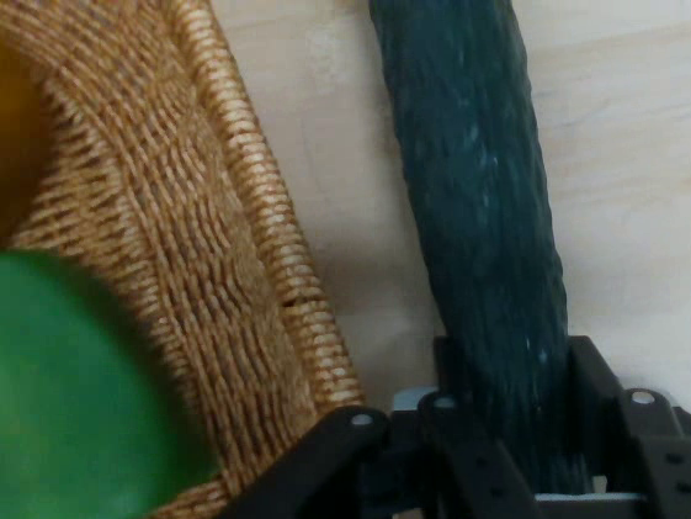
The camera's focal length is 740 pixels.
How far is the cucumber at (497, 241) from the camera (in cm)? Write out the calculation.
Physical size: about 3.1 cm
Endpoints: (424, 257), (552, 230)
Size in the image = sqrt((552 - 424)^2 + (257 - 230)^2) = 131 px
Distance = focal length * physical size / size in the image = 740 * 3.1 / 131 = 17.5 cm
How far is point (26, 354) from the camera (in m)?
0.200
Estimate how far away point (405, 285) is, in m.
0.218
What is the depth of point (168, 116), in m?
0.226
